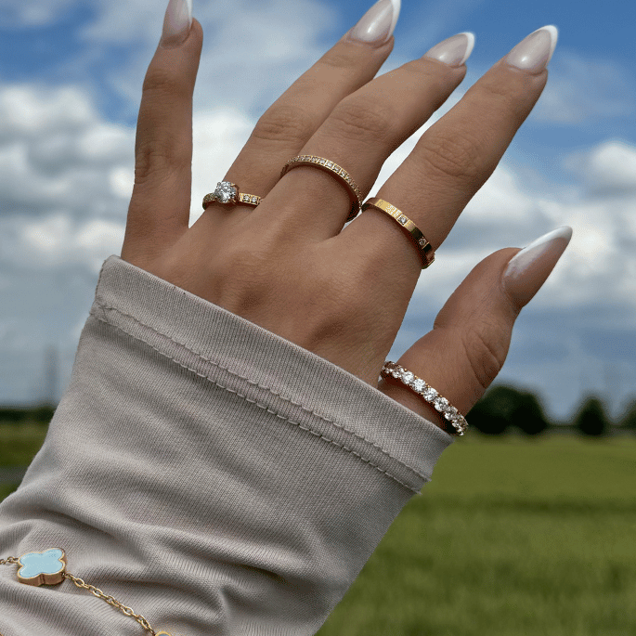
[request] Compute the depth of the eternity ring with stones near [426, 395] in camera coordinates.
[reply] 0.260 m
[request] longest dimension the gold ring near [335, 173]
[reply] 0.020 m
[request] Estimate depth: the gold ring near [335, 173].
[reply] 0.268 m
